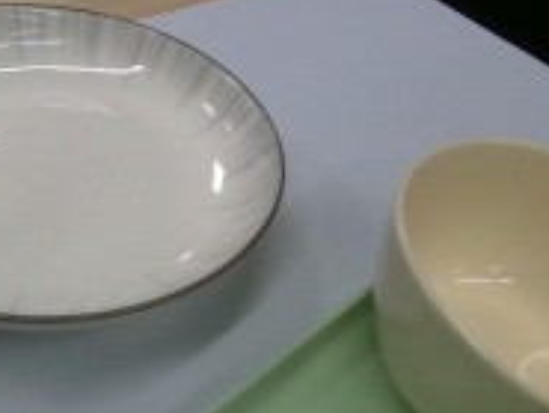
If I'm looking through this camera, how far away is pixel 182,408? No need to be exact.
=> 203 millimeters
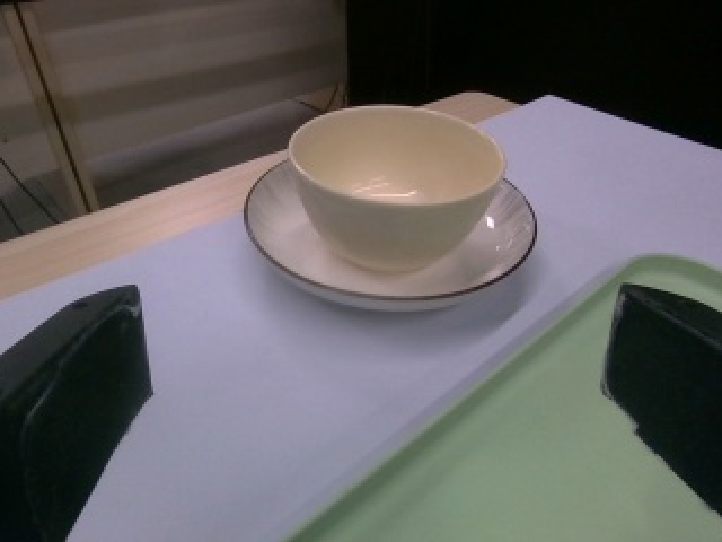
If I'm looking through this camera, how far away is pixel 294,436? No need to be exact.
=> 217 millimeters
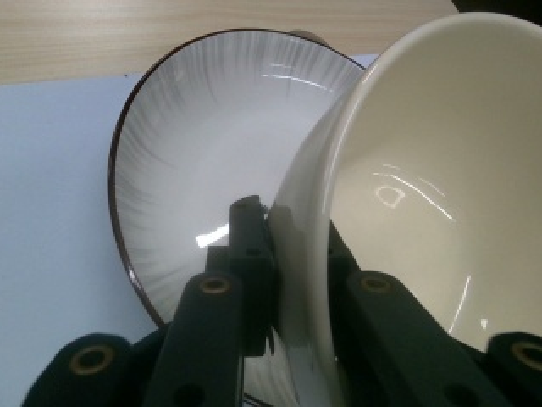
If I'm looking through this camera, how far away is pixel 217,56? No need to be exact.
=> 174 millimeters
